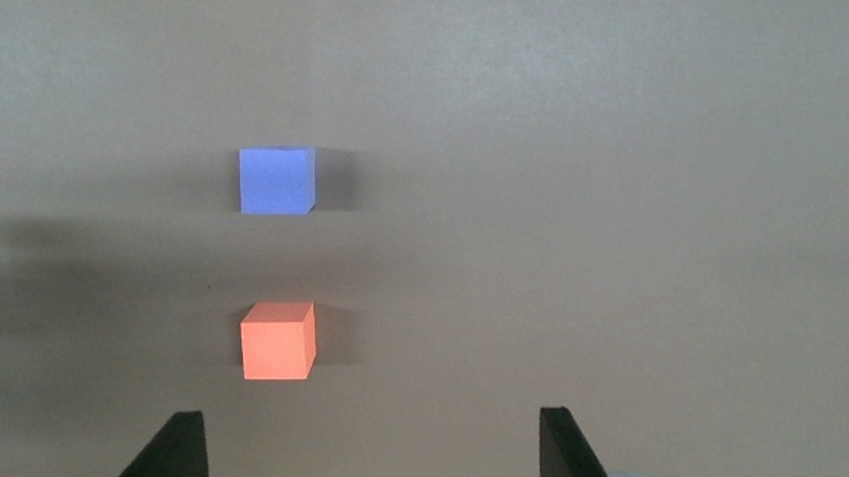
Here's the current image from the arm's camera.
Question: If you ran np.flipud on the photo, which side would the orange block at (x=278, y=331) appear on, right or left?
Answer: Left.

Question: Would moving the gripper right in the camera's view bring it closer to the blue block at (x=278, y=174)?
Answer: No.

